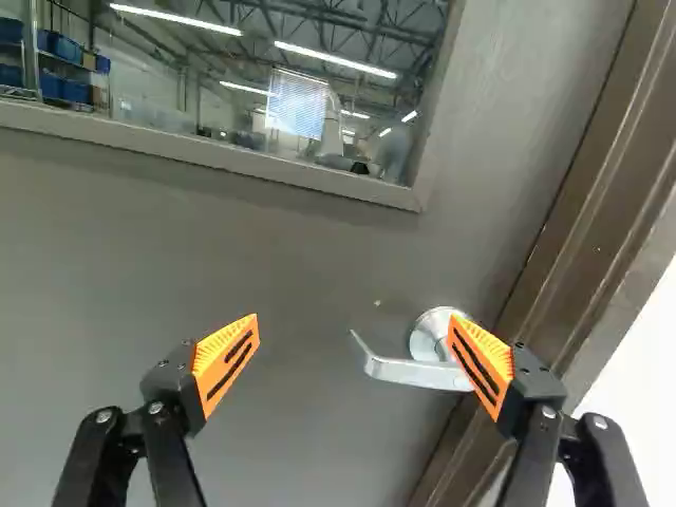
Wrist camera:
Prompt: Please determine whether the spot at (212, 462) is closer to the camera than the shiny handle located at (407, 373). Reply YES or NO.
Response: NO

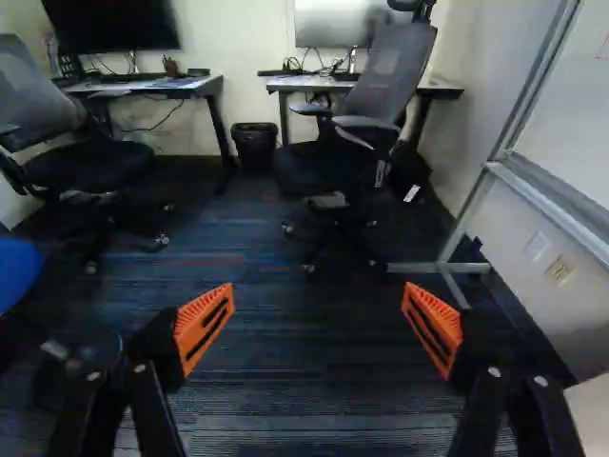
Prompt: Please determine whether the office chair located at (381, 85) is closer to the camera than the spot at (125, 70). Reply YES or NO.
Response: YES

